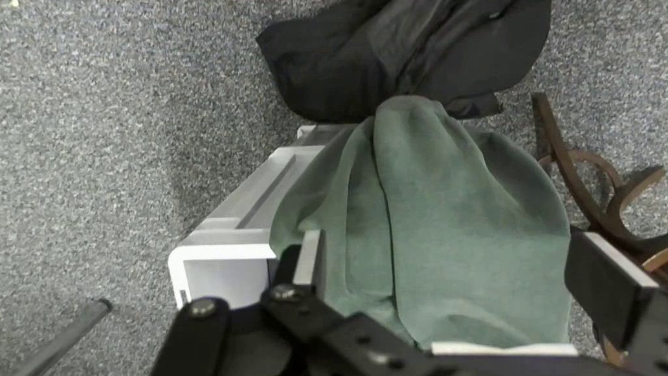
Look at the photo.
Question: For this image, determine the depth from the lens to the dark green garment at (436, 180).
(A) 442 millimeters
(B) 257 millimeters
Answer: A

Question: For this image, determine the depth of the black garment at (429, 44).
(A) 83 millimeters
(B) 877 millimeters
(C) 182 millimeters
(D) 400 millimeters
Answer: B

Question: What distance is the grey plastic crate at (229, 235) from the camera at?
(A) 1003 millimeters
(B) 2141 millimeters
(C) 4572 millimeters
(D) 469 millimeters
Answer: D

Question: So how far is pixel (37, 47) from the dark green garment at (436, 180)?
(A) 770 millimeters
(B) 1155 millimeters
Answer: B

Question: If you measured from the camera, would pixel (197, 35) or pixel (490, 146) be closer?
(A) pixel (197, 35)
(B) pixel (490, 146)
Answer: B

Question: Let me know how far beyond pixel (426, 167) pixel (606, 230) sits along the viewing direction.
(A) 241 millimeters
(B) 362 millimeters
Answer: B

